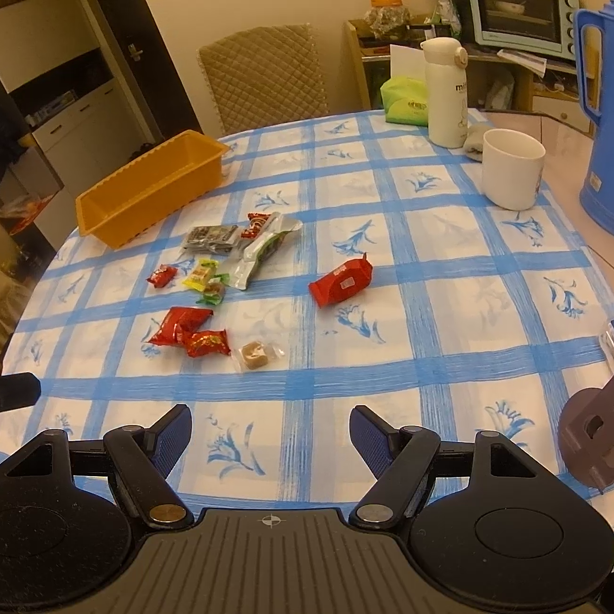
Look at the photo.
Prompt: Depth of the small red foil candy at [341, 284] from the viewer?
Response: 330 mm

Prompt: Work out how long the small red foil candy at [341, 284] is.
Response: 64 mm

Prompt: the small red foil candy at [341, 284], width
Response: 31 mm

